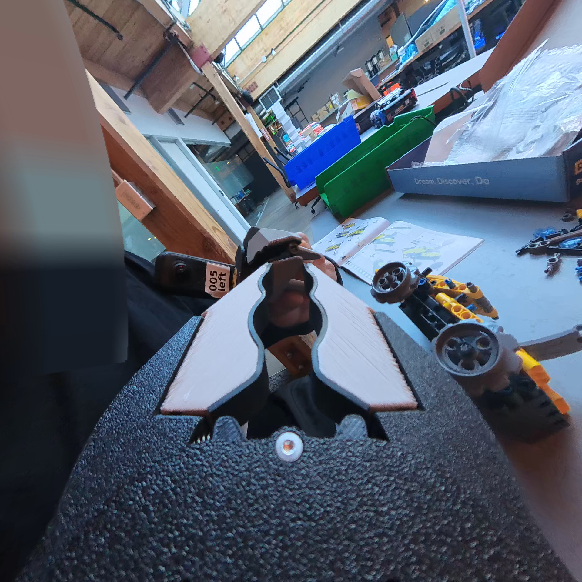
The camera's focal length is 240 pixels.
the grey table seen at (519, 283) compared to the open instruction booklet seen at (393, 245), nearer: grey table
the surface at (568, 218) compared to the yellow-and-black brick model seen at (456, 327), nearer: yellow-and-black brick model seen at (456, 327)
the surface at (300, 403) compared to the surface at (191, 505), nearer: surface at (191, 505)
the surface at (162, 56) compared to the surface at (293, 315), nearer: surface at (293, 315)
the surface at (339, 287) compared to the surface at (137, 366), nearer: surface at (339, 287)
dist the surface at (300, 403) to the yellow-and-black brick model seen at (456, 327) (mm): 309
